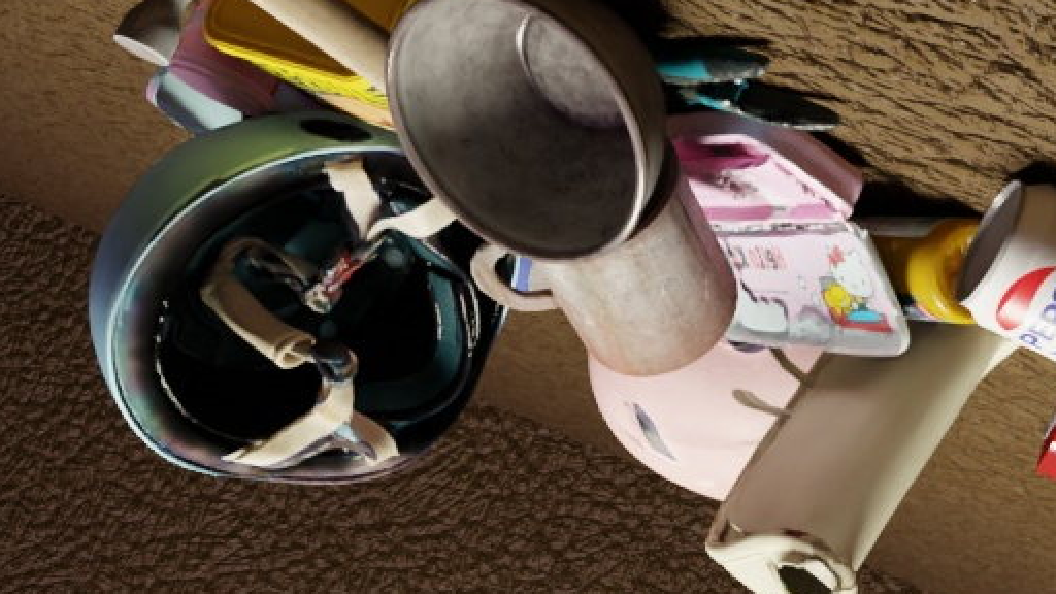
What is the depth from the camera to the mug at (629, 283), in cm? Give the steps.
Edge pixels: (481, 289), (694, 198)
Real size across the line of sight ≈ 11.8 cm
Apparent size = √((694 - 481)² + (289 - 198)²) = 232 px
Focal length ≈ 1890 px
Depth = focal length × real size / apparent size = 1890 × 11.8 / 232 = 96.1 cm
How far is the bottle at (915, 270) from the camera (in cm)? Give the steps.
Edge pixels: (864, 225), (980, 223)
Real size across the line of sight ≈ 6.2 cm
Apparent size = √((980 - 864)² + (225 - 223)²) = 116 px
Depth = focal length × real size / apparent size = 1890 × 6.2 / 116 = 101.0 cm
